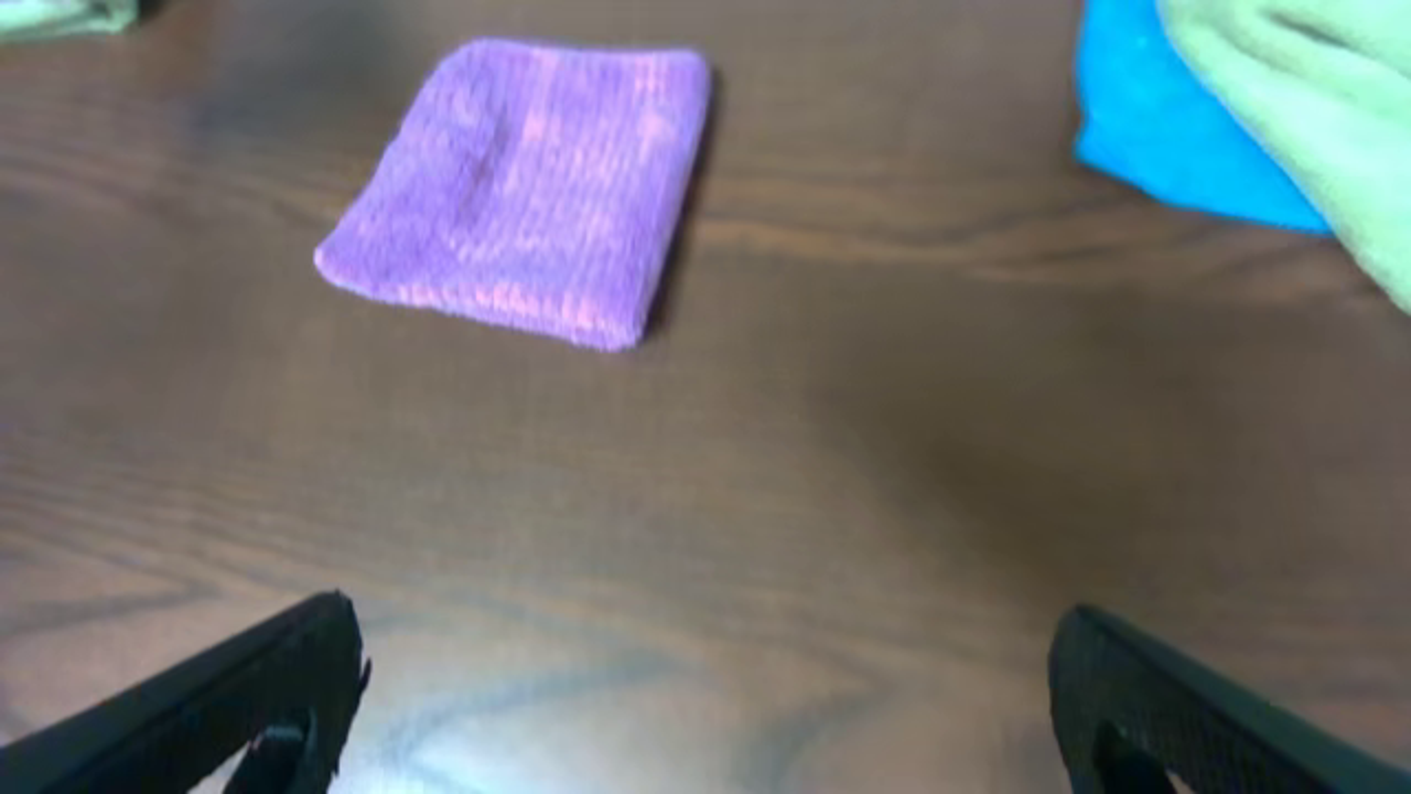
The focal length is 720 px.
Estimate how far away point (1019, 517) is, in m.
0.282
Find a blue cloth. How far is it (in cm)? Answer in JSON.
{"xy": [1162, 135], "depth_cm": 32.9}
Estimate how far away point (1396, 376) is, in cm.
29.1
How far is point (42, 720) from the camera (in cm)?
28.5
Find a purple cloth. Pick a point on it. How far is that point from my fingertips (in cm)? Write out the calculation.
Where the fingertips would meet: at (697, 657), depth ≈ 9.5 cm
Purple cloth: at (508, 228), depth ≈ 32.9 cm
Forward = object depth - fingertip depth = 32.9 - 9.5 = 23.4 cm
Right of the fingertips ≈ -8.8 cm
Down from the fingertips ≈ -11.1 cm
Straight-line distance = sqrt(forward^2 + right^2 + down^2) = sqrt(23.4^2 + (-8.8)^2 + (-11.1)^2) = 27.4 cm
